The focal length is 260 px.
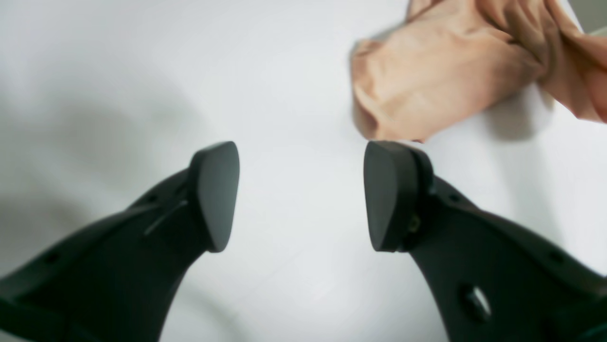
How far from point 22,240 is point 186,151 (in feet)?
0.37

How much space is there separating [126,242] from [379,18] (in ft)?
1.06

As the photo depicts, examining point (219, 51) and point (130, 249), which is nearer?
point (130, 249)

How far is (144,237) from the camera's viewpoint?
66mm

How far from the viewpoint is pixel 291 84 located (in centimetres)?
24.1

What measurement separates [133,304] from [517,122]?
438 mm

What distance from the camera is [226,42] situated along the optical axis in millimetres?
229

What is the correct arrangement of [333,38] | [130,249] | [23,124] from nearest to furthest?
1. [130,249]
2. [23,124]
3. [333,38]

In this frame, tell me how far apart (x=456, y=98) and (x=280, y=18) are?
21.4 centimetres

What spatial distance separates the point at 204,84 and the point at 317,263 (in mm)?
178

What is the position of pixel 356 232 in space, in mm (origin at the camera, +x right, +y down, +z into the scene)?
(44, 53, 234)

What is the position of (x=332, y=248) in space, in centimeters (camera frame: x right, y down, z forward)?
(2.1, 6.5, 22.4)

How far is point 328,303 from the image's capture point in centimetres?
21.4

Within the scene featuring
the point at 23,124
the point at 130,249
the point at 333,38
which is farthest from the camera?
the point at 333,38

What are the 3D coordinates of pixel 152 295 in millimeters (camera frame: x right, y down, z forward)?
(-43, 33, 70)

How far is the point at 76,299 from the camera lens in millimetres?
51

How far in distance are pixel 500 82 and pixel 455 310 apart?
0.35 metres

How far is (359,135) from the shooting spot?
255mm

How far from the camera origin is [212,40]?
22.5cm

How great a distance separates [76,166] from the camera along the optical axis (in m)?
0.18

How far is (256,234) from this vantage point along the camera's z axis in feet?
0.68

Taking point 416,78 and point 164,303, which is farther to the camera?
point 416,78
